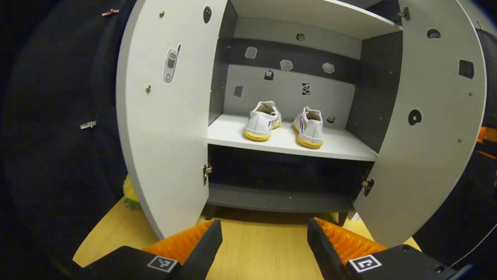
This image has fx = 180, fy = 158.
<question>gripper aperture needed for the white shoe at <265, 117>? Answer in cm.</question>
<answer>About 7.0 centimetres, judging by the image.</answer>
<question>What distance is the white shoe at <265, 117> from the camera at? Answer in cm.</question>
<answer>About 41.3 centimetres from the camera.</answer>
